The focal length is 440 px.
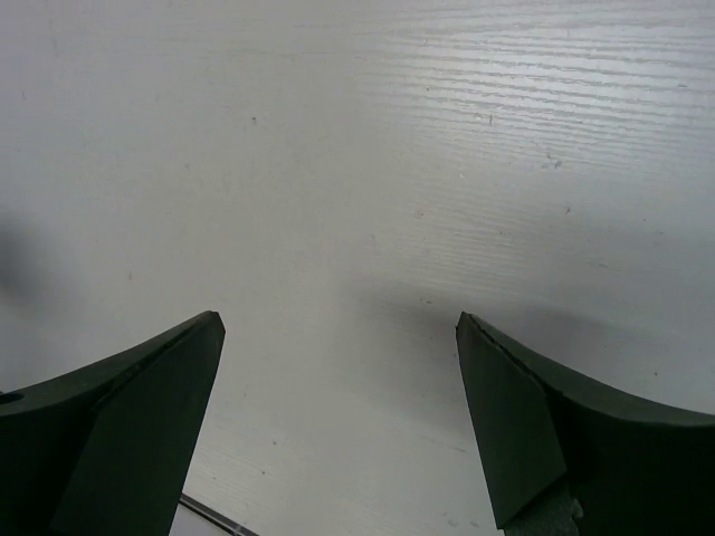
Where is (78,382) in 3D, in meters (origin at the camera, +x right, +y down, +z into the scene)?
(-0.055, 0.021, 0.085)

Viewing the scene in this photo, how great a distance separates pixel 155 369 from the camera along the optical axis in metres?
0.100

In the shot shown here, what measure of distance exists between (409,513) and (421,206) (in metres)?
0.211

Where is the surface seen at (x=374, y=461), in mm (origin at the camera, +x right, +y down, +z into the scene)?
(12, 131, 305)

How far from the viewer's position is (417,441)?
0.286 metres

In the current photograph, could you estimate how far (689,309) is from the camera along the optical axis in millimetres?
204

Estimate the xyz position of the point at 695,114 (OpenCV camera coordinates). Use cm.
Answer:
(14.7, -7.0, 18.8)

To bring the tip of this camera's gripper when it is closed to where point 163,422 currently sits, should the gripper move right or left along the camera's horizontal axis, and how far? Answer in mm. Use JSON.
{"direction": "left", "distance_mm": 41}

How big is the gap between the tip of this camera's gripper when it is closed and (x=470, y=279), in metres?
0.121

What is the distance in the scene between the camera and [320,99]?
26.4 cm

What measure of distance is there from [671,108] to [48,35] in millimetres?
444

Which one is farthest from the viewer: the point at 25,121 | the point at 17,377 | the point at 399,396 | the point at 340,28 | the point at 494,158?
the point at 17,377

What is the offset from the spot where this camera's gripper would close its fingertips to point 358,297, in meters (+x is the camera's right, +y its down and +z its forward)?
(0.006, -0.002, 0.132)

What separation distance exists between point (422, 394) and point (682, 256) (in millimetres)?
158

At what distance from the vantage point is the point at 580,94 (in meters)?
0.205

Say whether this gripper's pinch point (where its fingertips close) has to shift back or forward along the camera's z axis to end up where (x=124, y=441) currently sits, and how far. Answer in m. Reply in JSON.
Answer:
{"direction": "back", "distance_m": 0.062}

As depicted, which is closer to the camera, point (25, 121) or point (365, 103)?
point (365, 103)

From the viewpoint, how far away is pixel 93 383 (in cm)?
8.3

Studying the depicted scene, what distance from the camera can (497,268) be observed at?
239 millimetres

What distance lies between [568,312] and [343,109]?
0.556ft

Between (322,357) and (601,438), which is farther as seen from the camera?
(322,357)

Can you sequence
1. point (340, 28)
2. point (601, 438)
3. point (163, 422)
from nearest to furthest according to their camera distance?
point (601, 438)
point (163, 422)
point (340, 28)

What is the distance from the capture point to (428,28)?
228 mm

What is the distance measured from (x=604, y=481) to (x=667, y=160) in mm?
188

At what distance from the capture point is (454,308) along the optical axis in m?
0.255

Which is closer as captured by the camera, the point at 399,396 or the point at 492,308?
the point at 492,308

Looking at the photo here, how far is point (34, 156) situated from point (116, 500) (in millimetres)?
430
